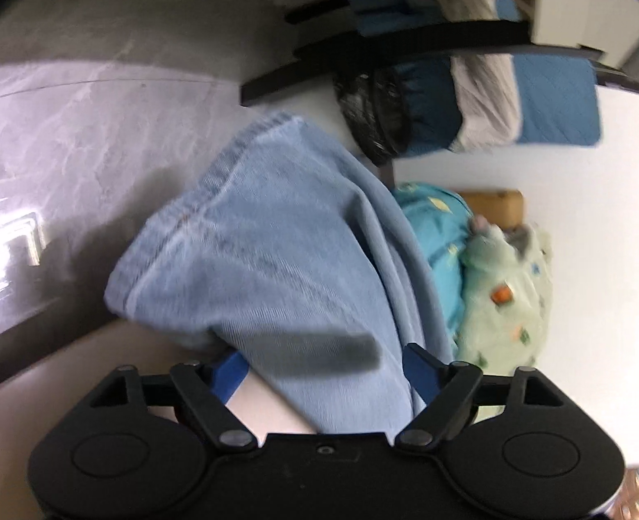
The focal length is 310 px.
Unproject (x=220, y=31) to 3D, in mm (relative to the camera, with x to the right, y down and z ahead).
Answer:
(-206, -475, 475)

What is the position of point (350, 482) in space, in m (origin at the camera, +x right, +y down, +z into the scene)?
(0.006, 0.041, 0.046)

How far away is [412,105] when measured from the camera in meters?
0.609

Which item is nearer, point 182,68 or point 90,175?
point 90,175

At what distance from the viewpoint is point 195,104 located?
46.4 centimetres

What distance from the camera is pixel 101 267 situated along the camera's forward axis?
35.3 cm

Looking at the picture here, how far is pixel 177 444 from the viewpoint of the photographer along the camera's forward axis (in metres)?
0.052

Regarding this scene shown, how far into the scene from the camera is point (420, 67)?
545 mm

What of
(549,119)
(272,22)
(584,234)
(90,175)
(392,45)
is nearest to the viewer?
(90,175)

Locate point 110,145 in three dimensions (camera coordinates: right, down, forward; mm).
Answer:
(-305, -172, 345)

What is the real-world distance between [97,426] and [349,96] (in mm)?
547

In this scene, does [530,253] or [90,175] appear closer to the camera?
[90,175]

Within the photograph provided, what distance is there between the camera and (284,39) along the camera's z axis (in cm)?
63.5

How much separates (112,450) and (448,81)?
2.292ft

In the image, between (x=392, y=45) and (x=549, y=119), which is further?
(x=549, y=119)

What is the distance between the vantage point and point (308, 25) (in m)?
0.694

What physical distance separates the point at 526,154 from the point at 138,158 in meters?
1.083

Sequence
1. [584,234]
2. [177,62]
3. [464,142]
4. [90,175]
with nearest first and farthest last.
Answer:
[90,175], [177,62], [464,142], [584,234]

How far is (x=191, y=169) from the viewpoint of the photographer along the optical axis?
47.6cm

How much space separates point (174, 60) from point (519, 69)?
3.023 feet

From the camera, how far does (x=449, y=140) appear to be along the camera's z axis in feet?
1.865

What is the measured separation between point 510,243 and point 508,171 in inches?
17.96

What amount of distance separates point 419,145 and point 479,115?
0.171 meters
